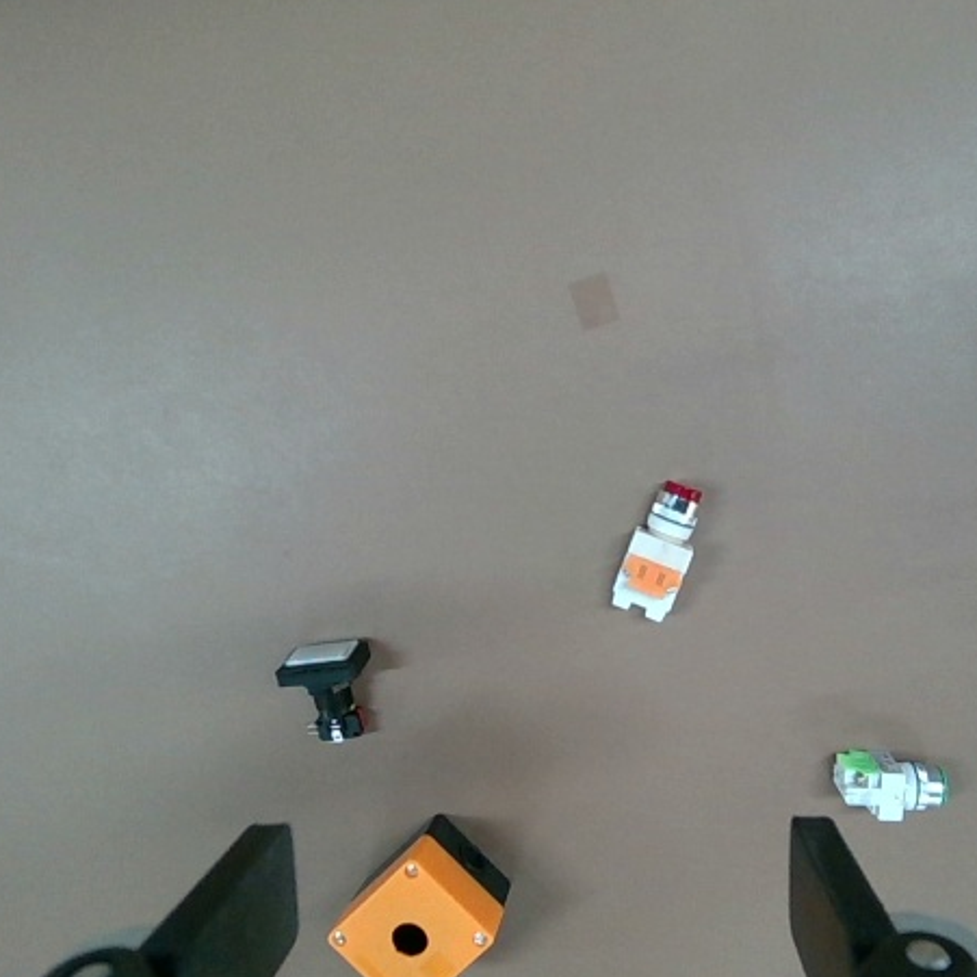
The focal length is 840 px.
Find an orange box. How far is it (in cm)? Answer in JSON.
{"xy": [423, 919], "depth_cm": 49.2}
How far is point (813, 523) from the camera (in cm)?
51.6
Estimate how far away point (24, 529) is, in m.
0.548
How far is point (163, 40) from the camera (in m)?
0.505
